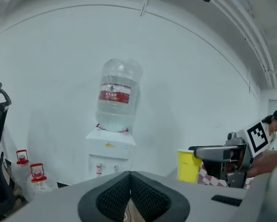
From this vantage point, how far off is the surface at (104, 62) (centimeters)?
roughly 69.1 cm
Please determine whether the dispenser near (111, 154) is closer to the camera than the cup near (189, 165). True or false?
false
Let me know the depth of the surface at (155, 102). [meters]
roughly 0.806 m
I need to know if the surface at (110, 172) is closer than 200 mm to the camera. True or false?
false
